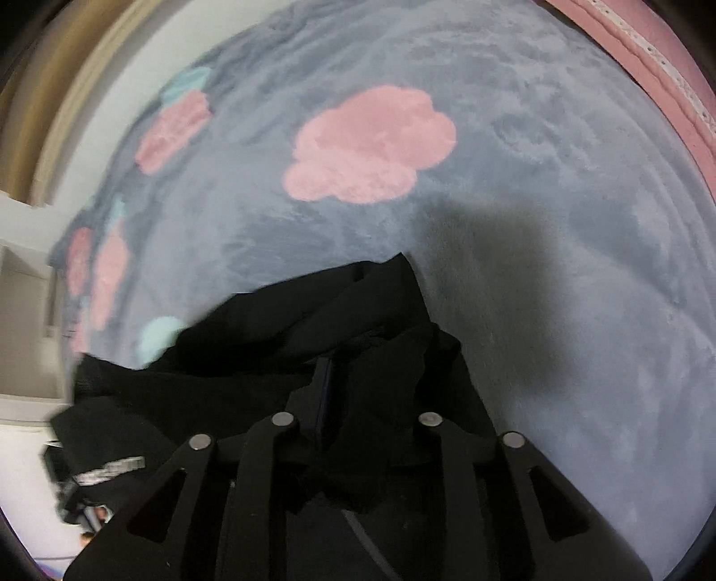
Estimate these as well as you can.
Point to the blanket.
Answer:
(537, 268)
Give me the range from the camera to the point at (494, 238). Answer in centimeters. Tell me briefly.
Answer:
About 16.4 cm from the camera.
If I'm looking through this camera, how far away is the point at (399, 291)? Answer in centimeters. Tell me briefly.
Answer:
Estimated at 17.3 cm.
